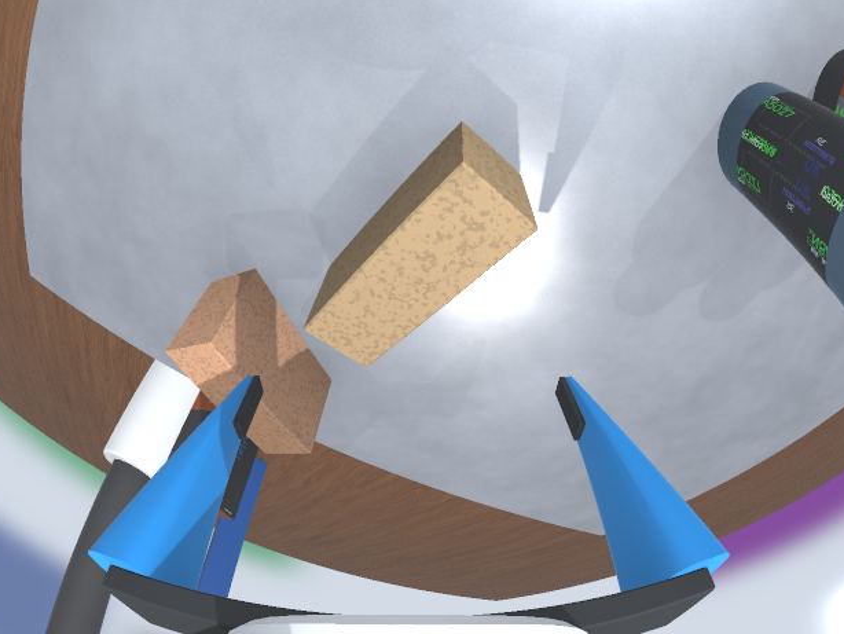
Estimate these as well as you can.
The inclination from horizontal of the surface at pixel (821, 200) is 90°.
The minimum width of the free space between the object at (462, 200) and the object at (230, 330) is 0.037 metres.
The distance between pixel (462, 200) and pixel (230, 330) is 0.111 metres.
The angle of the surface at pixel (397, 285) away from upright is 90°.
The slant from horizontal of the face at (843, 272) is 89°.
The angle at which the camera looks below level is 47°.
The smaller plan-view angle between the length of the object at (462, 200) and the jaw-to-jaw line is 51°.
